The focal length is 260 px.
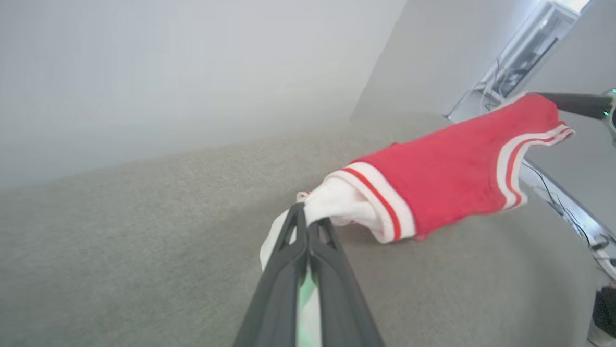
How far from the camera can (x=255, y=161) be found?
35.1 centimetres

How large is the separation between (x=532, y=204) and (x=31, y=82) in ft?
2.79

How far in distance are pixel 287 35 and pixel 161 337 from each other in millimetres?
492

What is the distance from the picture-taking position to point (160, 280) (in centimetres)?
20.9

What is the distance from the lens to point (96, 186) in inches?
10.31

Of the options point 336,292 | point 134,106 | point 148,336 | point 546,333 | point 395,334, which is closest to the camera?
point 336,292

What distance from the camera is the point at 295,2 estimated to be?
455 mm

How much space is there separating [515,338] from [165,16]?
1.999 ft

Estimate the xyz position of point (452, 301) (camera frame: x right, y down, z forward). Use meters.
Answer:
(0.165, 0.146, 0.279)

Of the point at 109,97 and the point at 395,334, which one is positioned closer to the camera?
the point at 395,334

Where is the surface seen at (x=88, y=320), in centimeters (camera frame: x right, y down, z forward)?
(-16.0, 10.7, 17.7)

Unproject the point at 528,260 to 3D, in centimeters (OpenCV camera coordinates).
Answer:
(34.8, 13.7, 38.1)

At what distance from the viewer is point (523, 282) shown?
0.34 m

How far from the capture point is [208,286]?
0.21 m

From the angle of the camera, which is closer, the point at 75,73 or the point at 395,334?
the point at 395,334

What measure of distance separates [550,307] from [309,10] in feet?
2.02

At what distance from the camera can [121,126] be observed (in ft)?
1.37

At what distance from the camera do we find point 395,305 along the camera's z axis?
25.2cm

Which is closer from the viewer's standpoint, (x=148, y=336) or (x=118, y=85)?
(x=148, y=336)

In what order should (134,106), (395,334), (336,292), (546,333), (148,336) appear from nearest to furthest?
(336,292), (148,336), (395,334), (546,333), (134,106)

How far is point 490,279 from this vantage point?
32.3cm

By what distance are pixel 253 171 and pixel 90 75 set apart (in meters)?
0.26

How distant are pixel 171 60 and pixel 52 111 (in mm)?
176
